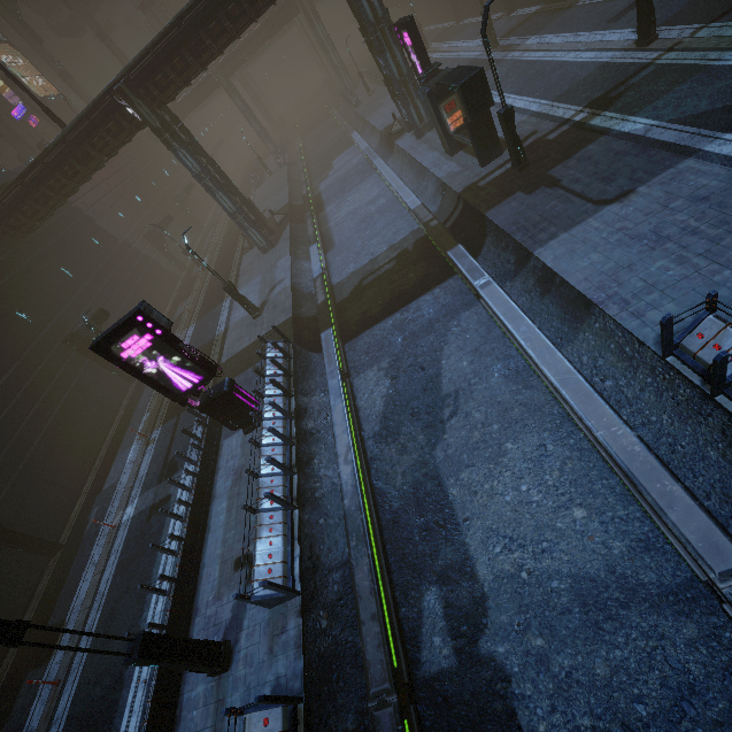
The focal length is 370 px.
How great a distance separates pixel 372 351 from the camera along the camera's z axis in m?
15.5

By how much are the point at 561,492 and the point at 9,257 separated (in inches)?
1281

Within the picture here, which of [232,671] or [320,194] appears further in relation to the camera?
[320,194]

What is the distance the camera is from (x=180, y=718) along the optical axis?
9011 mm

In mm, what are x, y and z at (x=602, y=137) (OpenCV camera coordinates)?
(8962, -8648, 13887)

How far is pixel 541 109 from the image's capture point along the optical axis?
17.8 m

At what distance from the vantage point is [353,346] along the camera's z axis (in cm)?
1641

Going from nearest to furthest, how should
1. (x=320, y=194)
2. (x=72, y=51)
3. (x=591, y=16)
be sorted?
(x=591, y=16) < (x=320, y=194) < (x=72, y=51)

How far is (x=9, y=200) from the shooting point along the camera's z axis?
22498 millimetres

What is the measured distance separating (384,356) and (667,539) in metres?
9.98

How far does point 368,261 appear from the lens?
20.5 m

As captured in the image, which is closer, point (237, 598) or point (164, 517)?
point (237, 598)

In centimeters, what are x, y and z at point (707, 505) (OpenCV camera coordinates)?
(647, 264, 696)

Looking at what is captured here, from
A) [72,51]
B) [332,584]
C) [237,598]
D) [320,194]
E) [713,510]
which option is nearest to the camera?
[713,510]

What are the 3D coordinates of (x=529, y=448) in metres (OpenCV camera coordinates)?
(4.21, 2.14, 9.48)

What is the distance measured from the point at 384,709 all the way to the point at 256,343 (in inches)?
622

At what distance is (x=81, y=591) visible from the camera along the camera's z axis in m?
14.5

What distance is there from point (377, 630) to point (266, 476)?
5433mm

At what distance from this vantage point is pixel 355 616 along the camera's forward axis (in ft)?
30.0

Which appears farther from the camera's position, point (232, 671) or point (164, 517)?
point (164, 517)

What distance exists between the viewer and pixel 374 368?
14.7 metres

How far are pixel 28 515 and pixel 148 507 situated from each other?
7.45 m

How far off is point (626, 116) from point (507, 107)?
449cm
